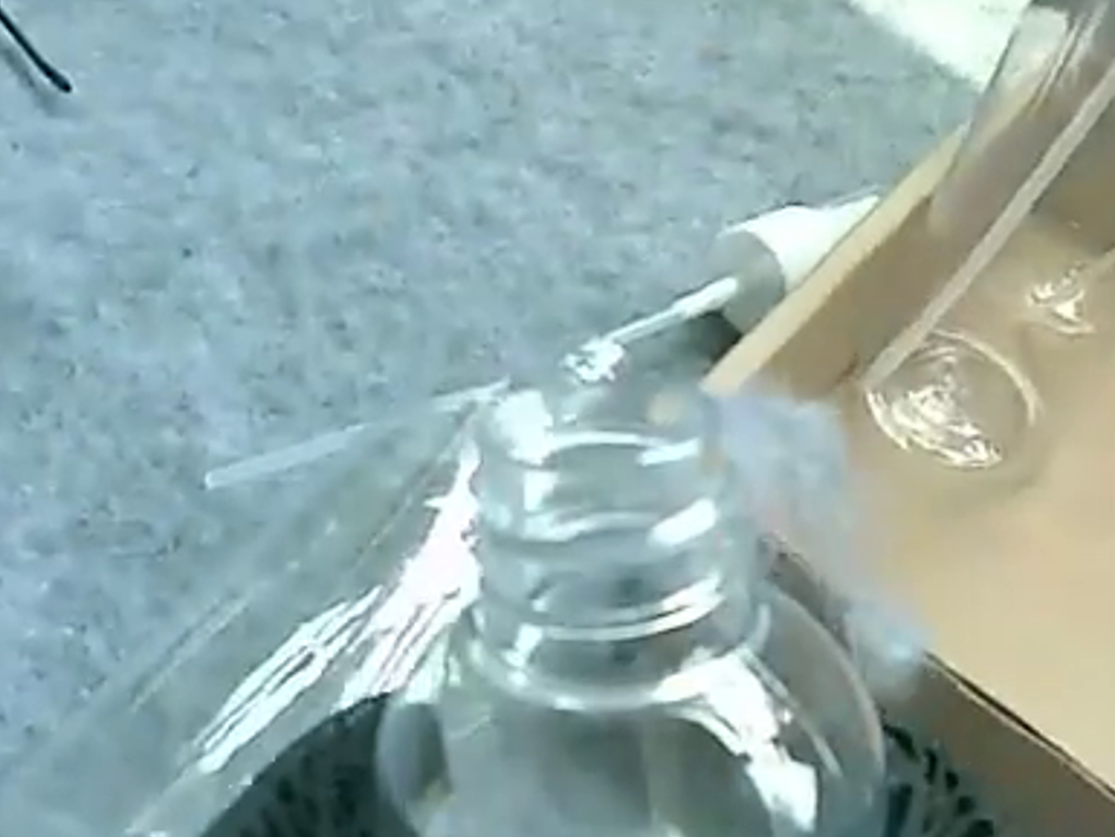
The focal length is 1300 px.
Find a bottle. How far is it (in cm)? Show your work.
Location: (708, 760)
Endpoints: (380, 780), (881, 780)
Size in the image = 881 - 380 = 501 px
Actual size: about 4.2 cm
Distance = focal length * actual size / size in the image = 1300 * 4.2 / 501 = 10.9 cm
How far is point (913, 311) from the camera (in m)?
0.249
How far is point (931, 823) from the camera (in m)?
0.105
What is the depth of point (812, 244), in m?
0.248
